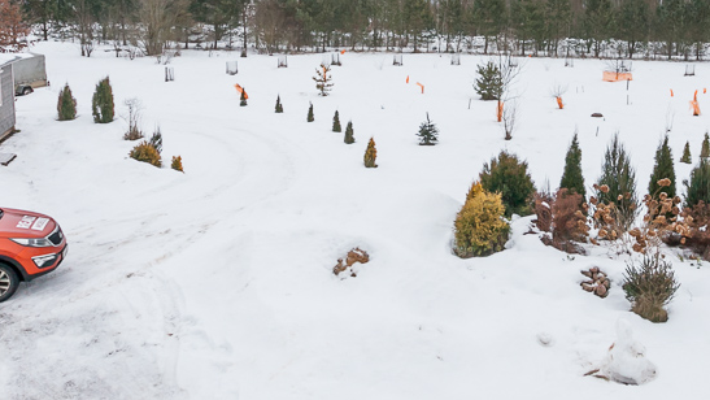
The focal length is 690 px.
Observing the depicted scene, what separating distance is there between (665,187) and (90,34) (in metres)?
45.5

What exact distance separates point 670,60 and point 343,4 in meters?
21.5

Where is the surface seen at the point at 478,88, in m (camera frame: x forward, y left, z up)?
(25.49, -4.77, 4.20)

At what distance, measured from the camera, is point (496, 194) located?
35.7 feet

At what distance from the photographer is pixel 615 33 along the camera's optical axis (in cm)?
4301

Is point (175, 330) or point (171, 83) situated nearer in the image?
point (175, 330)

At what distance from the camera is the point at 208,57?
1652 inches

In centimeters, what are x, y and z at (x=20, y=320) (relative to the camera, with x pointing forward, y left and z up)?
(918, 396, -144)

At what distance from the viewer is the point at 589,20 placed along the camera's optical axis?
140 ft

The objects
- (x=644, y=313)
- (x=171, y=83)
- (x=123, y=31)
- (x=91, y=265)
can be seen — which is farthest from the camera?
(x=123, y=31)

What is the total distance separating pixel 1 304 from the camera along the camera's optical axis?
31.9 feet

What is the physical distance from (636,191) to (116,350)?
388 inches

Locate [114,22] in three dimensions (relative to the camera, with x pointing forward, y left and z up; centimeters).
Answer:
(4653, 1495, 1145)

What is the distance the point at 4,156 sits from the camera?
1844 cm

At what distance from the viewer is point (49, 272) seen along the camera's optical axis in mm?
10188

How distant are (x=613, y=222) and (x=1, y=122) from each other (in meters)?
17.2

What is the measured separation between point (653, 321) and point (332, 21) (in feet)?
126

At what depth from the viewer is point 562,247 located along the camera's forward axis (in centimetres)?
1002

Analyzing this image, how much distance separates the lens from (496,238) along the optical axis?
10.1 m

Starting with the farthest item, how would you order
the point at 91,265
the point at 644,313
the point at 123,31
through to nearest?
the point at 123,31
the point at 91,265
the point at 644,313

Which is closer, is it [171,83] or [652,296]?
[652,296]

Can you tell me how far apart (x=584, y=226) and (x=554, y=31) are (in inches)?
1426
